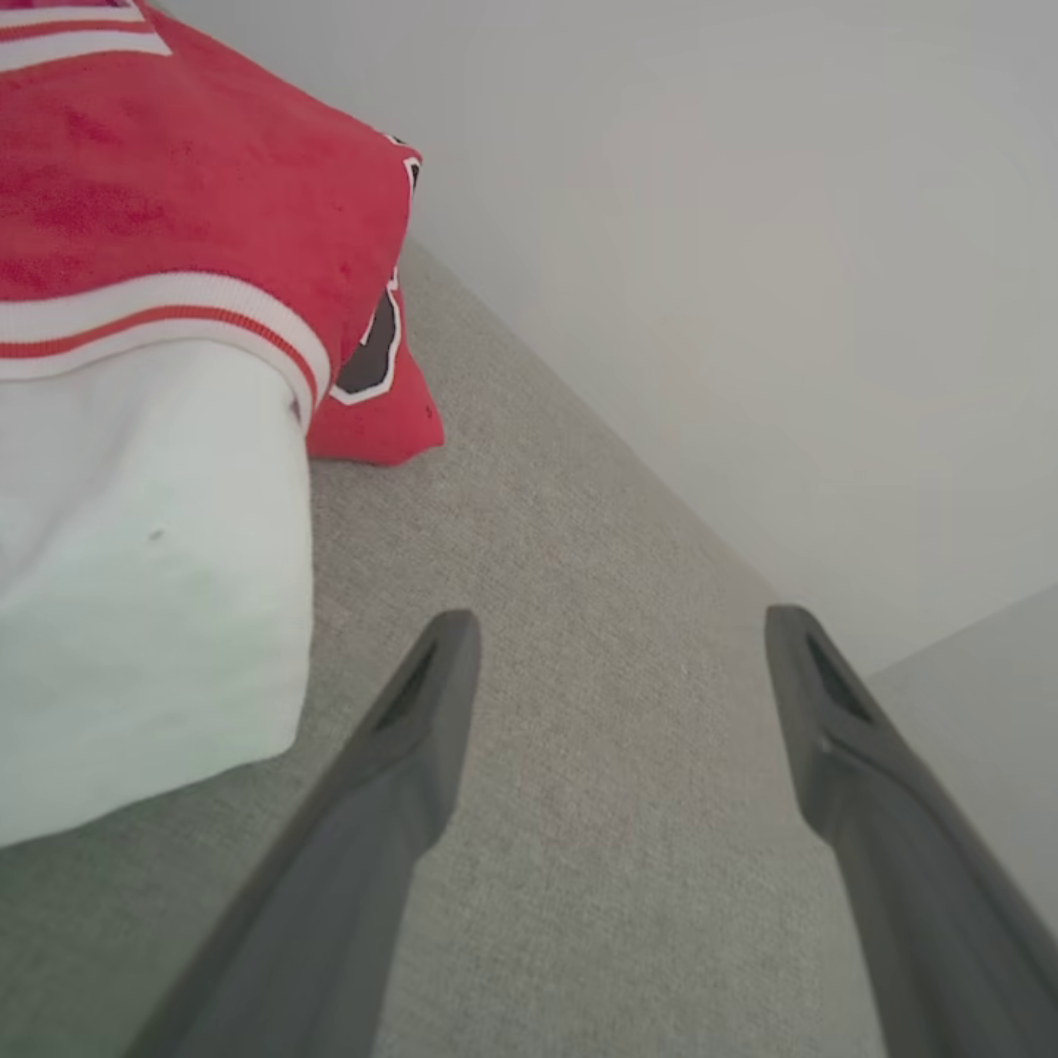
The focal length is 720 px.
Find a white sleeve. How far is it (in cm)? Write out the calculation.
Pixel: (63, 619)
Edges: (0, 381), (67, 829)
Apparent size = √((67 - 0)² + (829 - 381)²) = 453 px
Physical size ≈ 8.6 cm
Depth = focal length · physical size / apparent size = 720 · 8.6 / 453 = 13.7 cm
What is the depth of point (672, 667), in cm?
30.3
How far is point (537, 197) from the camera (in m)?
0.503
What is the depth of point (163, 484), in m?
0.136
